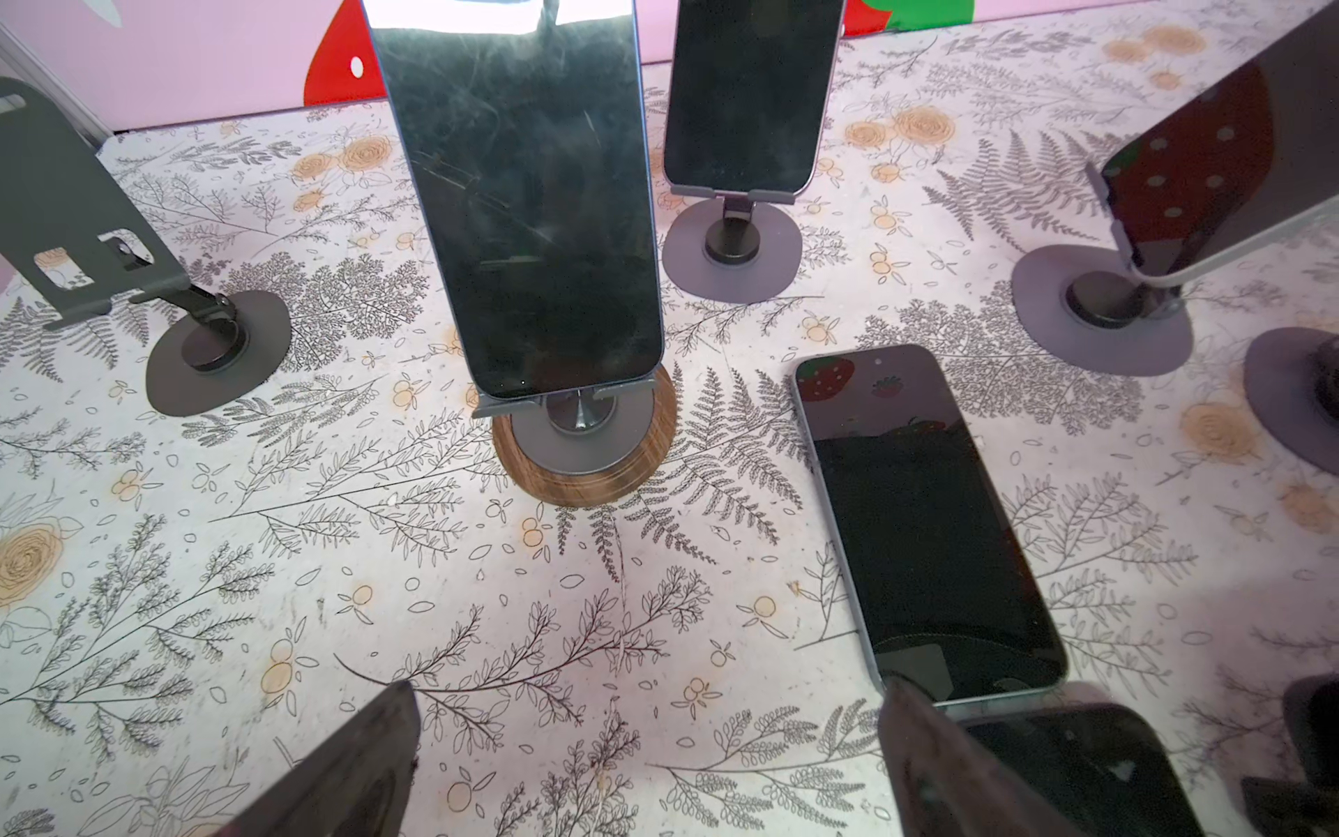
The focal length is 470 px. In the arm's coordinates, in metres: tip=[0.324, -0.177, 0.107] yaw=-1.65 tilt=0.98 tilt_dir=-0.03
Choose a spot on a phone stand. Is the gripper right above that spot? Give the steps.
Phone stand: at (230, 321)
Going straight down, the gripper lands at: (663, 715)
Error right in the picture ≈ -0.253 m
Error up in the picture ≈ 0.196 m
Picture right, in the arm's axes = (cos(yaw), sin(yaw)) = (cos(-1.65), sin(-1.65)) = (-0.079, -0.997)
Picture up, in the arm's axes = (-sin(yaw), cos(yaw)) = (0.997, -0.079)
Move = error right × picture right + error up × picture up = -0.253 × (-0.079, -0.997) + 0.196 × (0.997, -0.079) = (0.215, 0.237) m
New position = tip + move = (0.324, -0.177) + (0.215, 0.237) = (0.539, 0.060) m
Distance to move = √(0.215² + 0.237²) = 0.320 m
Lined up (within 0.02 m)? 0.320 ≥ 0.02, so no
